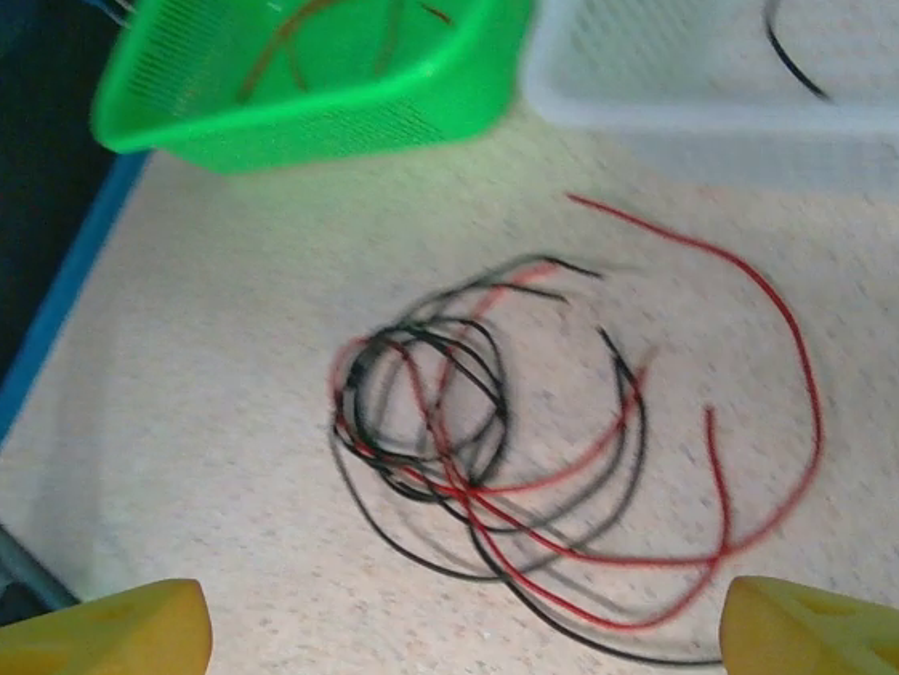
Input: In terms of horizontal position, is the gripper to the right of the white basket at (670,68)?
Output: no
Input: State whether the white basket at (670,68) lies to the right or left of the green basket at (446,44) as seen in the image.
Output: right
Input: Should the gripper be moved down or up in the picture so that it moves toward the green basket at (446,44)?
Output: up
Input: Should the gripper move down or up in the image if it needs to close in on the white basket at (670,68)?
Output: up
